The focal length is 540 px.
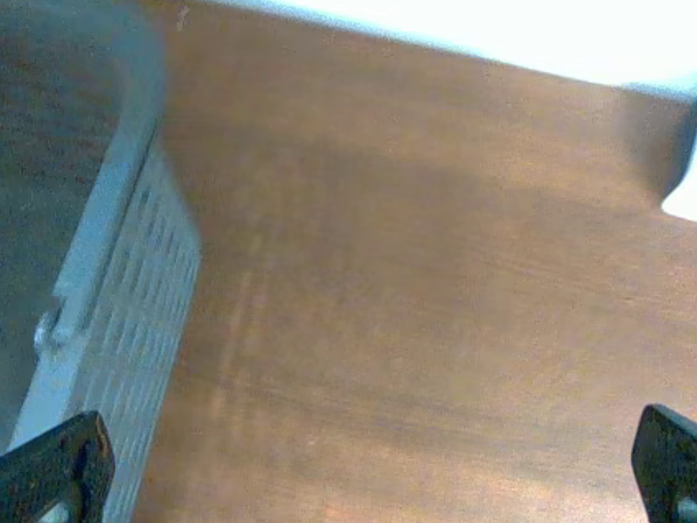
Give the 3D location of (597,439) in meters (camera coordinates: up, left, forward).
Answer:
(-0.162, -0.226, 0.474)

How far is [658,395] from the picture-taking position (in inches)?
19.02

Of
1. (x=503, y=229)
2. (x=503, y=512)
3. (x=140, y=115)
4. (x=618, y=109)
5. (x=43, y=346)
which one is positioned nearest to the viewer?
(x=43, y=346)

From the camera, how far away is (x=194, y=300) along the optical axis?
0.516 metres

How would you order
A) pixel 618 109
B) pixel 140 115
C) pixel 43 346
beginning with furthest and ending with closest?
1. pixel 618 109
2. pixel 140 115
3. pixel 43 346

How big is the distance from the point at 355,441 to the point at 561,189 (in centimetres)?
32.3

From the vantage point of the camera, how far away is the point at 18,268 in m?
0.493

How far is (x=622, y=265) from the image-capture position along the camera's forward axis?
517mm

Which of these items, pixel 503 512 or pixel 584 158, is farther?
pixel 584 158

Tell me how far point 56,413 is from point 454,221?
1.305 ft

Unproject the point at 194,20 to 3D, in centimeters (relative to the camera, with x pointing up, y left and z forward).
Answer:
(27.1, 17.2, 60.2)

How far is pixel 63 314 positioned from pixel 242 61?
43.7 centimetres

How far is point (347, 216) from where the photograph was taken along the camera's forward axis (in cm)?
53.7

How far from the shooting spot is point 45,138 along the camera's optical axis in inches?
16.39

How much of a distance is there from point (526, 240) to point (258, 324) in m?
0.275

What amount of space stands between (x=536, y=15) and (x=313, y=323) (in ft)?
1.250

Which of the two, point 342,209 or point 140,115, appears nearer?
point 140,115

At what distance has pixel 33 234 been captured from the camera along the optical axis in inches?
19.75

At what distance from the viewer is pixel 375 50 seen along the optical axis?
588mm

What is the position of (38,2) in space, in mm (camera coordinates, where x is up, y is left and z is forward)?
(130, 155, 271)

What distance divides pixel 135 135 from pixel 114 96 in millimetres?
28

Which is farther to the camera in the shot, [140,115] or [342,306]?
[342,306]

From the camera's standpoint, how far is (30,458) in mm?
78
